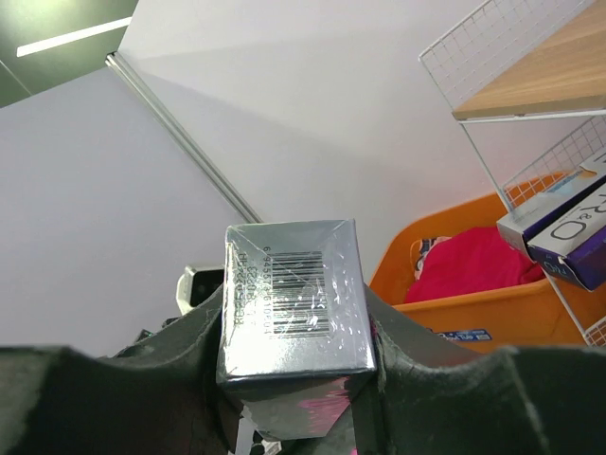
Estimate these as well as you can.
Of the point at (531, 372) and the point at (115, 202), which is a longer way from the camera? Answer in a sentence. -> Comparing how far the point at (531, 372) and the point at (115, 202) are from the camera, the farther is the point at (115, 202).
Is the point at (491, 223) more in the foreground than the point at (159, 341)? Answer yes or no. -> no
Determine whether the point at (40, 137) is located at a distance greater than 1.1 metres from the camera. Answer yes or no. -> no
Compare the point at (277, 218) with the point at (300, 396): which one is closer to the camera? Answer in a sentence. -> Looking at the point at (277, 218) and the point at (300, 396), the camera sits closer to the point at (300, 396).
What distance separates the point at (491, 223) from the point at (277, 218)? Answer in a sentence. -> A straight line from the point at (491, 223) to the point at (277, 218) would be 0.557 metres long.
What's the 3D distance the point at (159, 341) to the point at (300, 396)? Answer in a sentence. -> Measured point to point, the point at (159, 341) and the point at (300, 396) are 0.041 metres apart.
